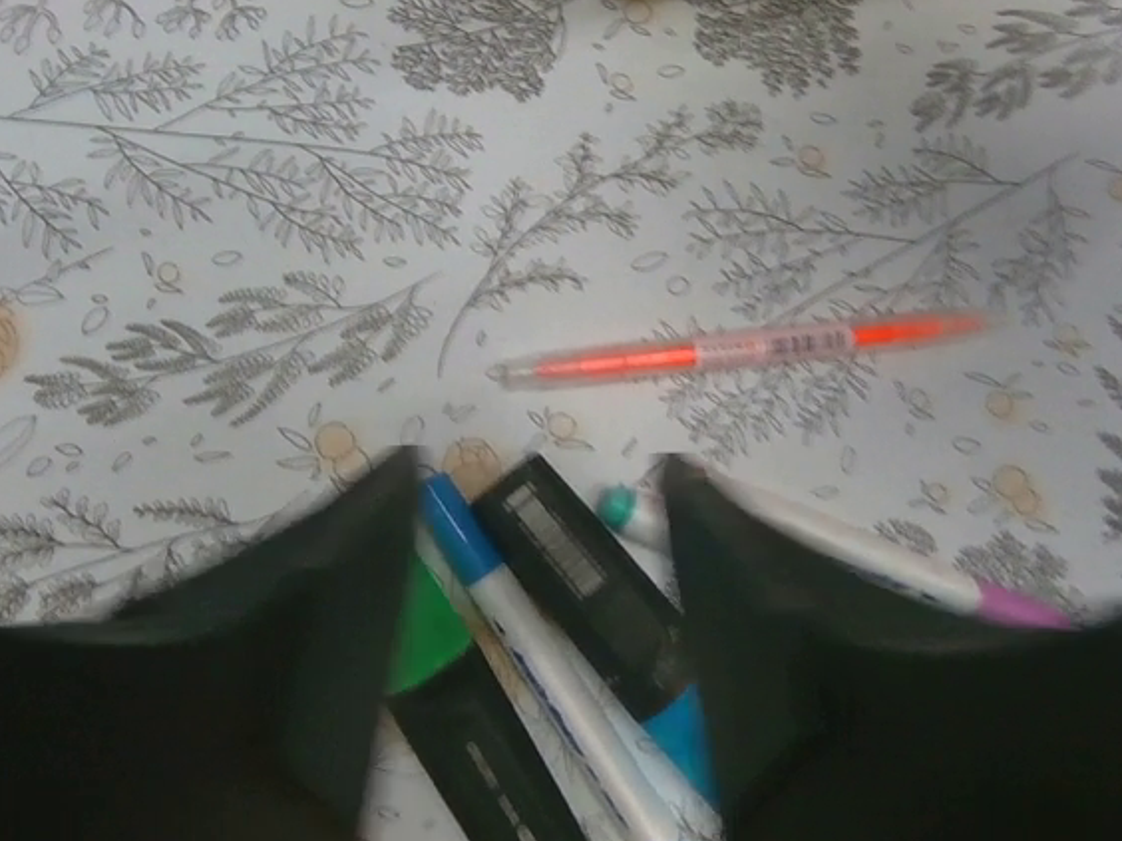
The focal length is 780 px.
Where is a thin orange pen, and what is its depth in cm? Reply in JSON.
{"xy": [810, 340], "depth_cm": 22.8}
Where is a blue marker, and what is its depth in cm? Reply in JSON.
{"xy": [603, 754], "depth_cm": 20.9}
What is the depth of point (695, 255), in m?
0.24
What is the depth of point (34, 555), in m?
0.20
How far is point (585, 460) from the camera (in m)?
0.23
